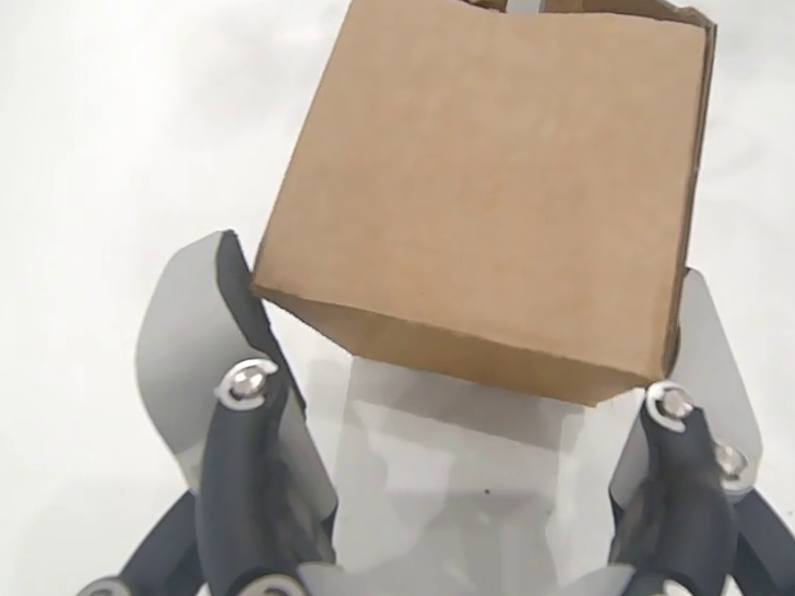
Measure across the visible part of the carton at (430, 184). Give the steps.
Physical size ≈ 8.3 cm
Endpoints: (288, 165), (689, 221)
Size in pixels = √((689 - 288)² + (221 - 165)²) = 405 px
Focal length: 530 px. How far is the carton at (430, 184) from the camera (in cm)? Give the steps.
Distance = focal length · physical size / size in pixels = 530 · 8.3 / 405 = 10.9 cm
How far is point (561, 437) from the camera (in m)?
0.16
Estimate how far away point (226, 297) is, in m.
0.09
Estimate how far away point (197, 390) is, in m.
0.09
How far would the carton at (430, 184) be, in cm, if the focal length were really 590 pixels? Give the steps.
Distance = focal length · physical size / size in pixels = 590 · 8.3 / 405 = 12.1 cm
